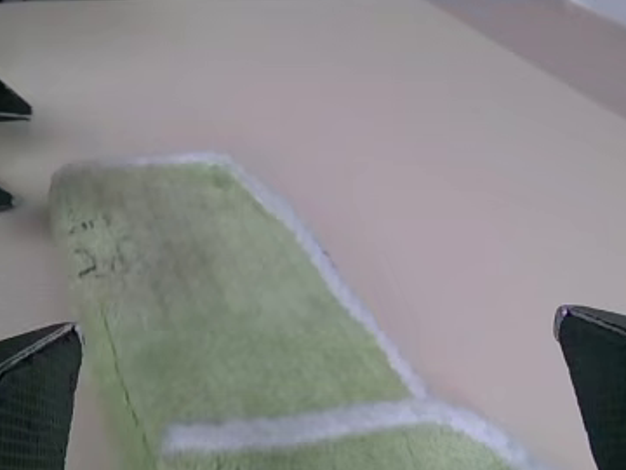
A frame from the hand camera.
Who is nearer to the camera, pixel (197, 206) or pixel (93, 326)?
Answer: pixel (93, 326)
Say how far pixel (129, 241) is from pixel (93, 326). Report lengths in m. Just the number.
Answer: 0.058
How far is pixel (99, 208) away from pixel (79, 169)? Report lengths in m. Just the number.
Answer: 0.037
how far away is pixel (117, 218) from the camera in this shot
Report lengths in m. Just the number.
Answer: 0.328
